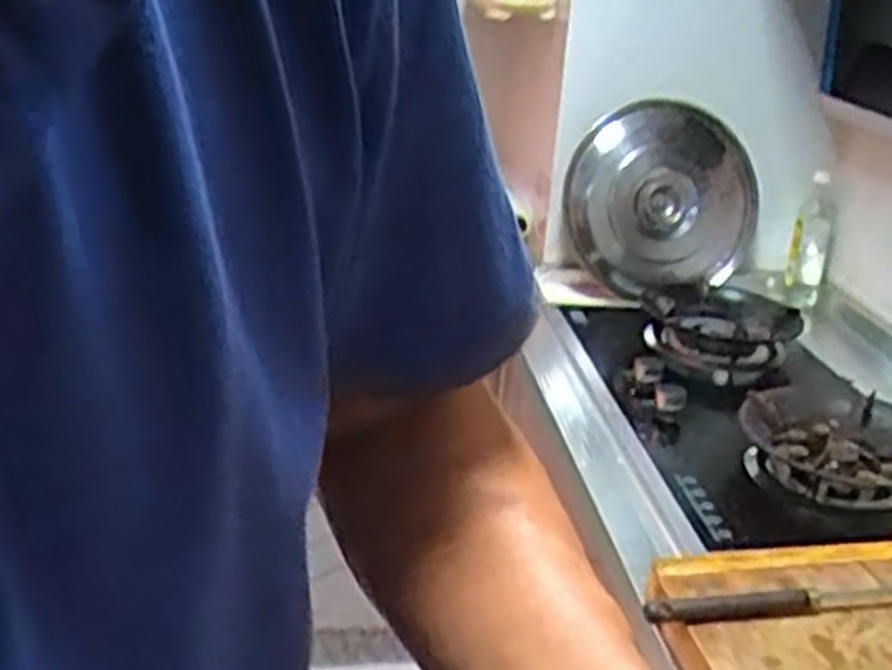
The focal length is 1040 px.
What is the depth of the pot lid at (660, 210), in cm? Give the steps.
Endpoints: (639, 100), (639, 298)
Actual span ≈ 32.2 cm
Apparent span = 298 − 100 = 198 px
Distance from the camera = focal length × actual span ÷ apparent span = 1040 × 32.2 ÷ 198 = 169.1 cm
